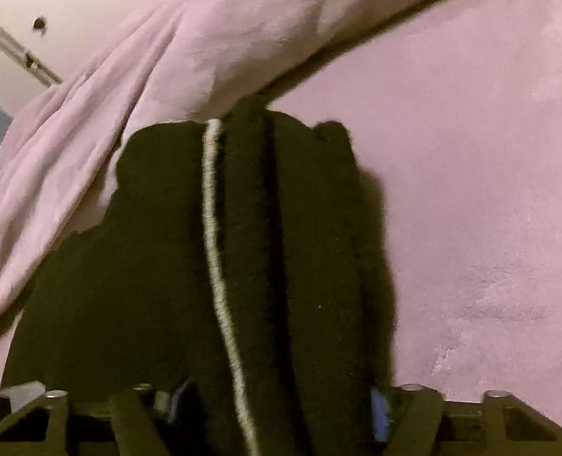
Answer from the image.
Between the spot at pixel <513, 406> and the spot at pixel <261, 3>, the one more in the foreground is the spot at pixel <513, 406>.
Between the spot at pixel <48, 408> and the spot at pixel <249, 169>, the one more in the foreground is the spot at pixel <48, 408>.
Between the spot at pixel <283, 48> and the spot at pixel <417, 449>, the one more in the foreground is the spot at pixel <417, 449>.
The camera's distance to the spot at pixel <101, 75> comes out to 43.7cm.
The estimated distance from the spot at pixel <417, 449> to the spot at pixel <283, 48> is 34.2cm.
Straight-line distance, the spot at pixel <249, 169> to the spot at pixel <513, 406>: 12.1cm.
